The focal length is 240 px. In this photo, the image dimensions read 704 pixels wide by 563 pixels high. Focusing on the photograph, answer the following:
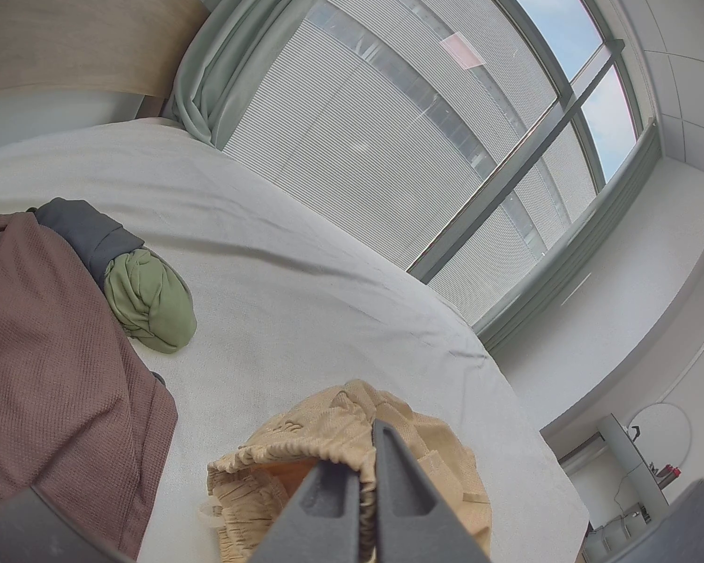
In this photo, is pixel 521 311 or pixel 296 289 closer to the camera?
pixel 296 289

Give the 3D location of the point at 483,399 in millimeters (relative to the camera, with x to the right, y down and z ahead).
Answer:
(418, 373, 660)

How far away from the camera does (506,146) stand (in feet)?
4.017

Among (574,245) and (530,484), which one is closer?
(530,484)

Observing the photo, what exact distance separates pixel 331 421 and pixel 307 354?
30.8cm

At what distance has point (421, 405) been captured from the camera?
437 millimetres

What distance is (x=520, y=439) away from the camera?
585 mm

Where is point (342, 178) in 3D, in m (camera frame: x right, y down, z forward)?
(-0.050, -0.529, 1.201)

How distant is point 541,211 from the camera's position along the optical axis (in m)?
1.371

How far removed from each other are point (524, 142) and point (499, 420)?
1.553 meters

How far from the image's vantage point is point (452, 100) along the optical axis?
1.057 meters

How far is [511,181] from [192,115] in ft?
5.298

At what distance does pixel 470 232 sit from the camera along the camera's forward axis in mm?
1352

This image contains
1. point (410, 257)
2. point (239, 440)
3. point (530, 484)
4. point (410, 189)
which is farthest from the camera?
point (410, 257)

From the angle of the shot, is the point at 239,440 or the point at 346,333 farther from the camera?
the point at 346,333

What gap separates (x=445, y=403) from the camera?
49.9cm

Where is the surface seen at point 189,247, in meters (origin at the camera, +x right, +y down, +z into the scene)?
(-0.272, -0.060, 0.364)

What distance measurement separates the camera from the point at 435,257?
1.446 metres

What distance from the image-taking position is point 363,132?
1.098 meters

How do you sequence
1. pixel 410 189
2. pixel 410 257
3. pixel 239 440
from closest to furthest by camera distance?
1. pixel 239 440
2. pixel 410 189
3. pixel 410 257

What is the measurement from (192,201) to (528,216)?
1791 mm

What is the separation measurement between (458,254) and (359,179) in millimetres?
758

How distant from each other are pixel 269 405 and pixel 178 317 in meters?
0.145
